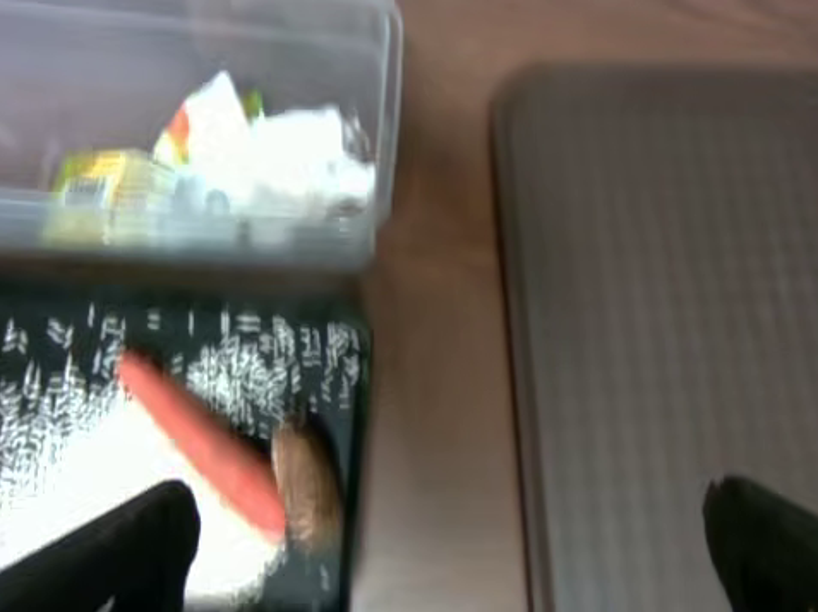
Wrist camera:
Operator: Which direction, left or right, would a camera pan that heads toward the orange carrot?
Robot: Left.
Operator: Suppose the robot wants the orange carrot dead centre in its view. Should it rotate the camera right or left?
Robot: Left.
